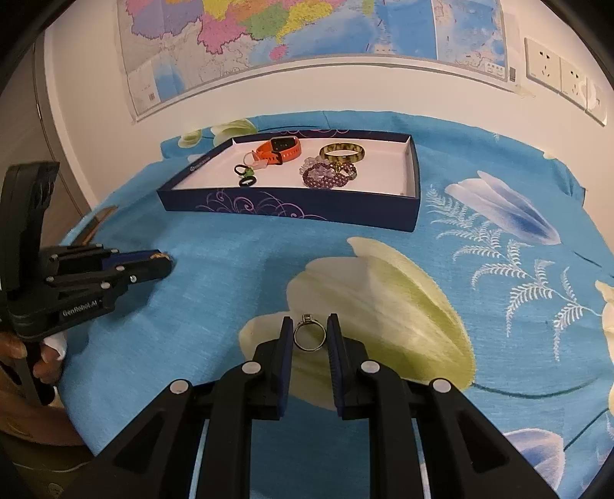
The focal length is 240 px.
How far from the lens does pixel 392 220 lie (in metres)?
0.17

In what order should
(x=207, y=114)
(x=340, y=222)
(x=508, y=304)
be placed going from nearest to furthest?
(x=508, y=304)
(x=340, y=222)
(x=207, y=114)

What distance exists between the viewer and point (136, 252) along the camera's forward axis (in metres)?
0.17

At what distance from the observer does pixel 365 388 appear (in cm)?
6.8

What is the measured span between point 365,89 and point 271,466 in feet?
1.56

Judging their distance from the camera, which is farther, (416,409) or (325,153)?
(325,153)

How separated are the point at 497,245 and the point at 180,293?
0.26m

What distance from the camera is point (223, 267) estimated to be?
17.6 cm

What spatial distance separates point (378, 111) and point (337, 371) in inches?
16.46

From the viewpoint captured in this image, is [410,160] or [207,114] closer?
[410,160]

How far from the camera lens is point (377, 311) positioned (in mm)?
132

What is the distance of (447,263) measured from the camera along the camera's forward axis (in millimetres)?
149

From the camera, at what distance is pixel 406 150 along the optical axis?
279mm

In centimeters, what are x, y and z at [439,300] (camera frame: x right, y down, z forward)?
(8.2, 2.2, 13.0)

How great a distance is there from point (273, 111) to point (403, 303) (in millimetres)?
439

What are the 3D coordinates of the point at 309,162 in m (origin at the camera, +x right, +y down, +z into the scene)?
(0.001, -0.123, 0.263)

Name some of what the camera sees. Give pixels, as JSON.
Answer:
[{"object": "white cuff", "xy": [57, 343]}]

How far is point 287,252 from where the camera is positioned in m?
0.18
